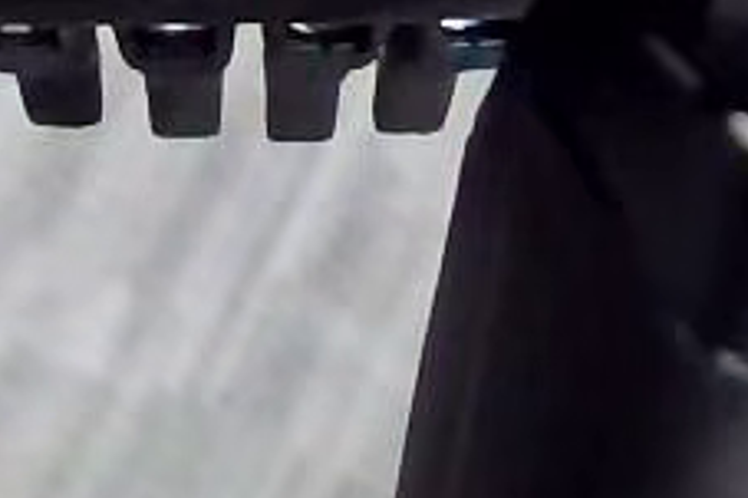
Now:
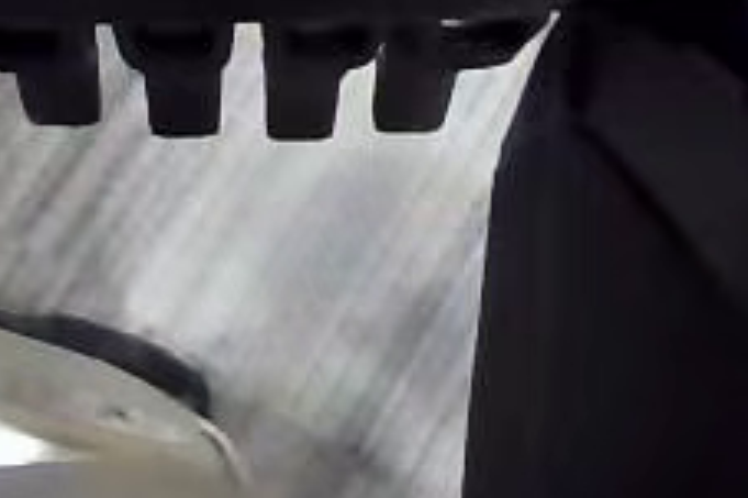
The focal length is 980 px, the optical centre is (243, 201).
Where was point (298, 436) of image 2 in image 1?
out of view
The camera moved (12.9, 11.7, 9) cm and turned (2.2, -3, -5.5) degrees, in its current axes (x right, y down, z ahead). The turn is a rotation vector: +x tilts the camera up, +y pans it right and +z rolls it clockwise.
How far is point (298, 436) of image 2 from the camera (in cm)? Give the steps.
Match in image 1: out of view, so can't triangulate
Depth by eye ≈ 58.5 cm
